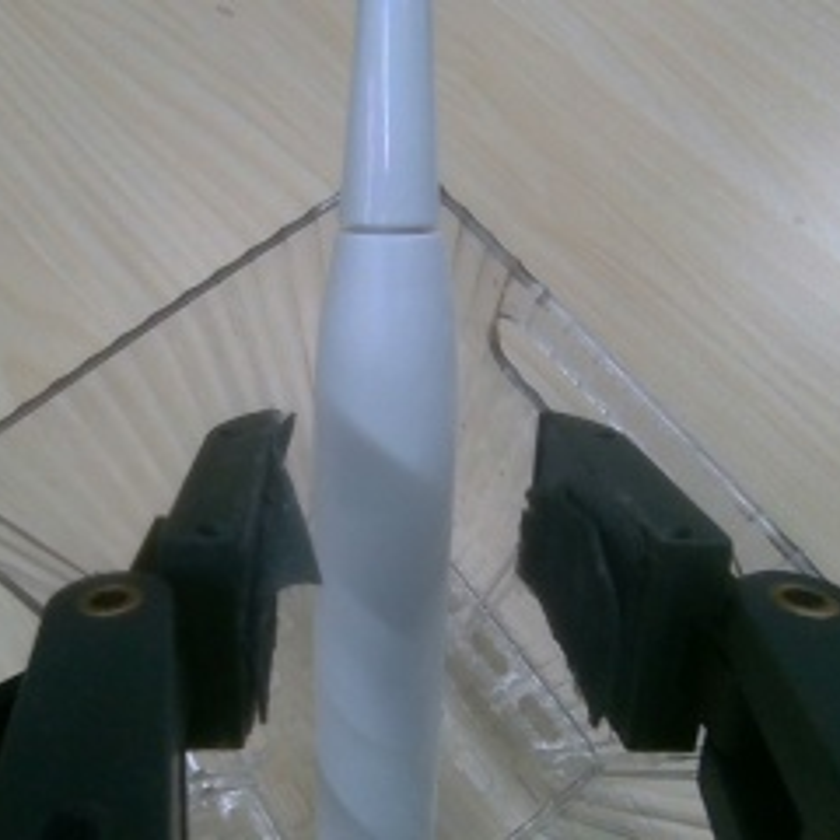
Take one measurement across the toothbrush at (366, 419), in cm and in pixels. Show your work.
Physical size ≈ 1.9 cm
Endpoints: (316, 419), (453, 419)
Apparent size = 453 - 316 = 137 px
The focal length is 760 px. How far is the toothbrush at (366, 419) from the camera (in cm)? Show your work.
Distance from the camera = focal length · physical size / apparent size = 760 · 1.9 / 137 = 10.5 cm
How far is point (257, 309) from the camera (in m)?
0.249
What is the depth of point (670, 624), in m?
0.073
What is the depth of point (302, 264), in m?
0.257
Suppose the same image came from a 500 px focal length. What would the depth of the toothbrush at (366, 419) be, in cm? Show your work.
Distance from the camera = focal length · physical size / apparent size = 500 · 1.9 / 137 = 6.9 cm
